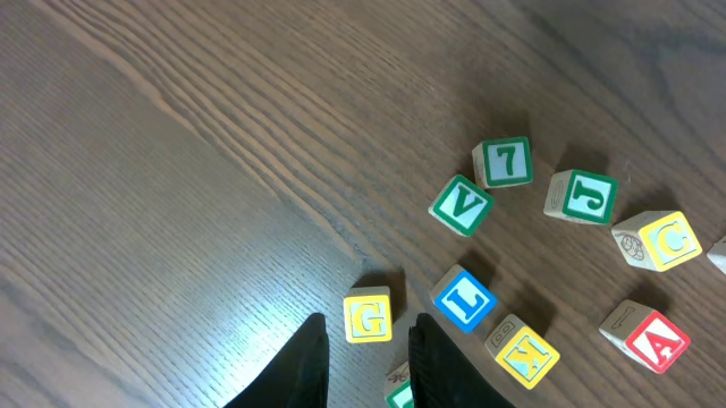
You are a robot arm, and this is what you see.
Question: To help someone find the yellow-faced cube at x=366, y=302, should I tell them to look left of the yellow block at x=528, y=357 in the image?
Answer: Yes.

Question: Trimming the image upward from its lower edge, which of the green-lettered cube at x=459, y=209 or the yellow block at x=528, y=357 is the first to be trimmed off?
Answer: The yellow block.

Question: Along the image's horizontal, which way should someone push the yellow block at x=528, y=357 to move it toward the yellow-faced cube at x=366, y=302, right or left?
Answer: Left.

